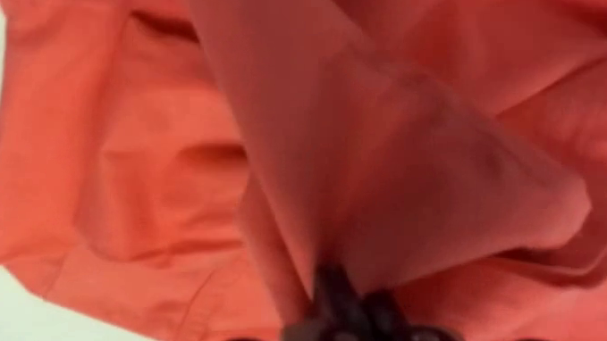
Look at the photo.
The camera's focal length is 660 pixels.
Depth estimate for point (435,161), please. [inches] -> That's 6.5 in.
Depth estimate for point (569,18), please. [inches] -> That's 10.2 in.
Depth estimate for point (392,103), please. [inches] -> That's 6.7 in.
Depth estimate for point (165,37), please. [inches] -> That's 10.0 in.
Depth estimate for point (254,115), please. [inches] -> That's 6.7 in.
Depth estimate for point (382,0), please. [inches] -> That's 9.6 in.
